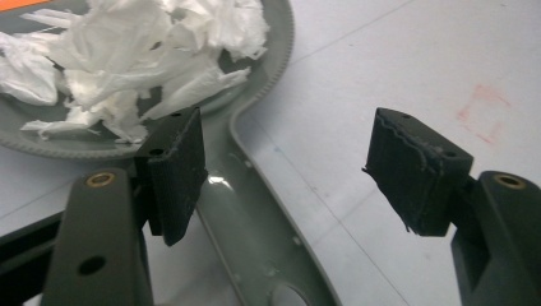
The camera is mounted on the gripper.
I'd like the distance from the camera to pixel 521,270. 49 millimetres
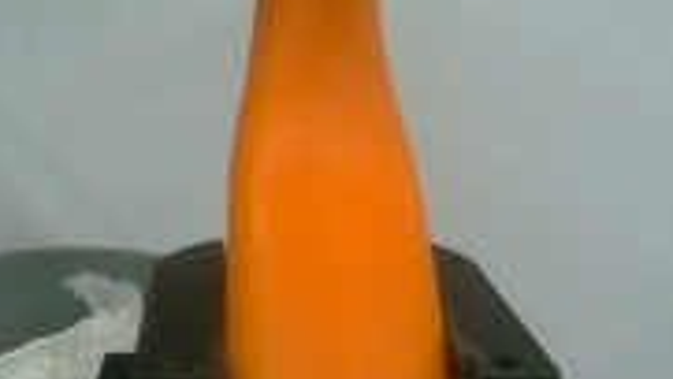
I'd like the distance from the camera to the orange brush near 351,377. 81 millimetres
